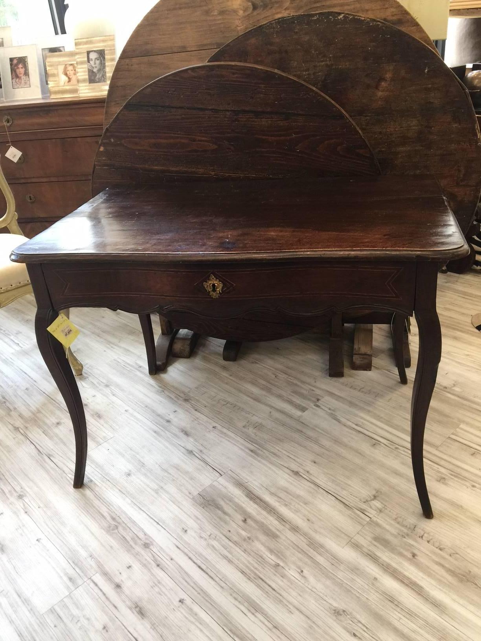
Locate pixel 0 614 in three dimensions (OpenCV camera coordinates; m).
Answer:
(-0.55, 0.67, 1.17)

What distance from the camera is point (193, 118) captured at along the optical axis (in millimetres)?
1552

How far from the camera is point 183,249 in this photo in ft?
3.49

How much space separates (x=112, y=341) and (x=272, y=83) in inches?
49.7

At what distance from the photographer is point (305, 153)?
59.5 inches

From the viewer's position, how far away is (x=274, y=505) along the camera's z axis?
54.0 inches

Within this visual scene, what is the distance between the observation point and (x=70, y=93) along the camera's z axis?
2244 mm

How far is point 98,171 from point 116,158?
0.08 metres

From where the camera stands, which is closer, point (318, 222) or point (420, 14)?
point (318, 222)

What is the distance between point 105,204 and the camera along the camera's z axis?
1.40m

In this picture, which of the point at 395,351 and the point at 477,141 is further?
the point at 395,351

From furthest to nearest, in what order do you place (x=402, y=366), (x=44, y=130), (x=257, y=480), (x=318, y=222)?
(x=44, y=130) → (x=402, y=366) → (x=257, y=480) → (x=318, y=222)

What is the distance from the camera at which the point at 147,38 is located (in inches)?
68.0

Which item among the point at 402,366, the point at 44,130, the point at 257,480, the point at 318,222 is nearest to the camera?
the point at 318,222

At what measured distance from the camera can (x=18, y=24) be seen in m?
2.75

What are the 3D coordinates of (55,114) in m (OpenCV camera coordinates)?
(-0.79, -0.88, 2.17)

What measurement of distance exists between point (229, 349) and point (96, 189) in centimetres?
77

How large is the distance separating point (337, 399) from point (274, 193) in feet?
2.47

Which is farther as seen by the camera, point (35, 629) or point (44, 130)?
point (44, 130)

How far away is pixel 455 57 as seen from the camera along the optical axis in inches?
113

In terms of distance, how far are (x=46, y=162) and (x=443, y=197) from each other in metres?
1.79

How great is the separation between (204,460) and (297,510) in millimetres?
332

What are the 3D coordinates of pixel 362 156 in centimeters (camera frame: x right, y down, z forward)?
(36, -48, 148)
